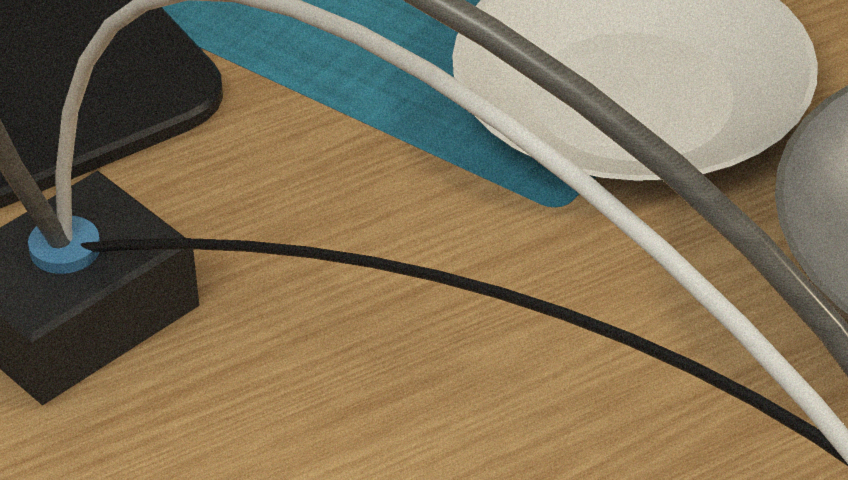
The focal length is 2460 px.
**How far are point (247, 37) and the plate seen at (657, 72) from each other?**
Approximately 17.5 centimetres

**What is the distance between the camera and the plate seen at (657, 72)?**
Approximately 101.9 centimetres

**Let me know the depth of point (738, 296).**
Approximately 92.8 centimetres

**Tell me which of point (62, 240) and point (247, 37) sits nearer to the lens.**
Point (62, 240)

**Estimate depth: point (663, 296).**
Approximately 92.8 centimetres

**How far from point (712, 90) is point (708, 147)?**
Approximately 3.9 centimetres

